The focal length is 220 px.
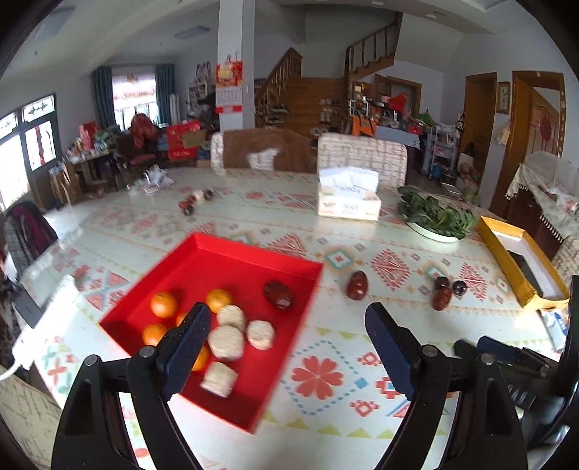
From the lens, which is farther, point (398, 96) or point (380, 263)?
point (398, 96)

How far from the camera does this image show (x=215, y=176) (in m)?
0.737

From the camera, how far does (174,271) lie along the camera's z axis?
334 millimetres

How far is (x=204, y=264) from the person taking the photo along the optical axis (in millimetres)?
351

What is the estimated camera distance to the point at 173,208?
0.534 metres

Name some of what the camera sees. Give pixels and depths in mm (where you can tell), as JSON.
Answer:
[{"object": "white power strip", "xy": [47, 322]}, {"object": "loose date", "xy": [357, 285], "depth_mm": 288}, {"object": "yellow box", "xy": [518, 260]}, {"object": "tissue box", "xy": [348, 201], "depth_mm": 454}, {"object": "red tray", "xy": [250, 257], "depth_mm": 350}]

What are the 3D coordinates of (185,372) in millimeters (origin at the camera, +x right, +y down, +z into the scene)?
(-41, 52, 71)

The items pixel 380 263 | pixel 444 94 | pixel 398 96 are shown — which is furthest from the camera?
pixel 444 94

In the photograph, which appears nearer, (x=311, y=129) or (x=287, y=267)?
(x=287, y=267)

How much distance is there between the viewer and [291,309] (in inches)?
11.14

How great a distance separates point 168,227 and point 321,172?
14.58 inches

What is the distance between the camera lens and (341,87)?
10.972 feet

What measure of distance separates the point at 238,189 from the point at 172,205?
196mm

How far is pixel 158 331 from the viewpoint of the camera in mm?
212

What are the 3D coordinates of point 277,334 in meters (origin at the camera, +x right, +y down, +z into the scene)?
(-0.014, 0.109, 0.252)

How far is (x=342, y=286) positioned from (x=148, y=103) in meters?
6.829

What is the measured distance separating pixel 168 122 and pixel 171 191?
659.0 cm

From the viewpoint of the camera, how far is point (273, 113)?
334.6 cm
